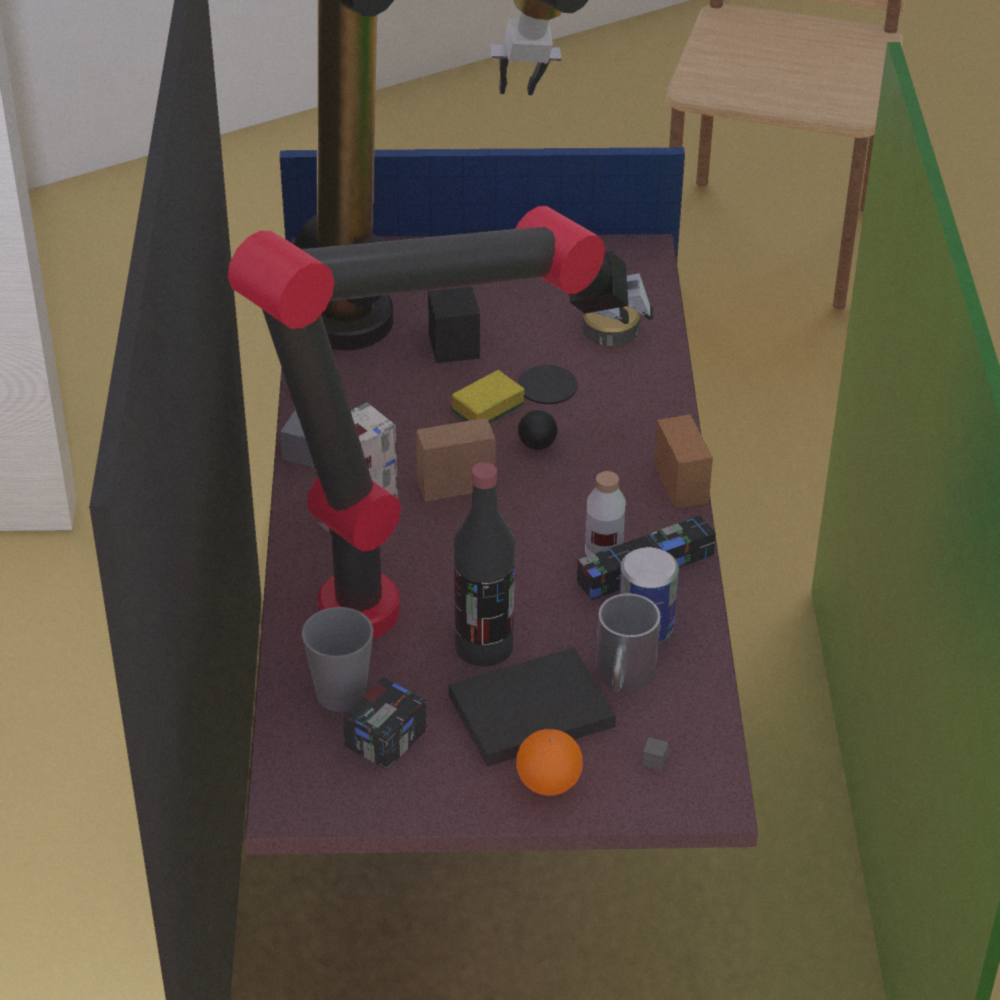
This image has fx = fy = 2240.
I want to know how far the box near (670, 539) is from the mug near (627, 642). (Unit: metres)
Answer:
It's about 0.25 m.
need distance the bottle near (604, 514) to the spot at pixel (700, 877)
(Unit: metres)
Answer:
Close to 0.94 m.
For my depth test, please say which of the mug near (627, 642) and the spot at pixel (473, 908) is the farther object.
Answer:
It's the spot at pixel (473, 908).
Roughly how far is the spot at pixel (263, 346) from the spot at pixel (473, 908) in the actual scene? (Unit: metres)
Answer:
Looks like 1.54 m.
